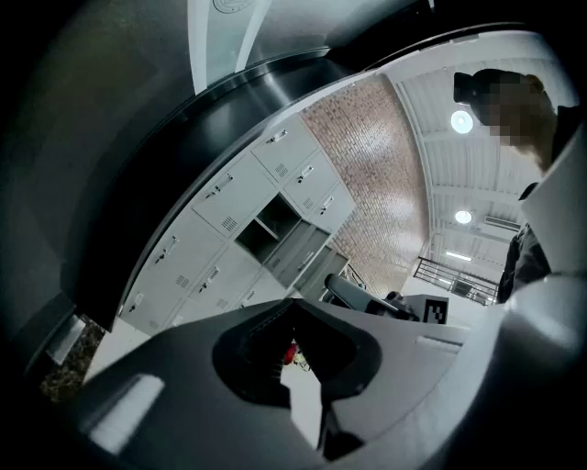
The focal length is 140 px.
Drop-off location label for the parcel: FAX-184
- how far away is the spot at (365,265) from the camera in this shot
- 230 centimeters
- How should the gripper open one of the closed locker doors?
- Grip its handle and pull gently.
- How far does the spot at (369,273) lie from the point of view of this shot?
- 243 centimeters
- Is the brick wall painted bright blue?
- No, it's brownish.
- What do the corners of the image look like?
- Very dark, almost black.
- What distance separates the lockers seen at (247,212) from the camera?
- 78 centimeters
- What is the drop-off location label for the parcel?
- The parcel's drop-off location label is FAX-184.
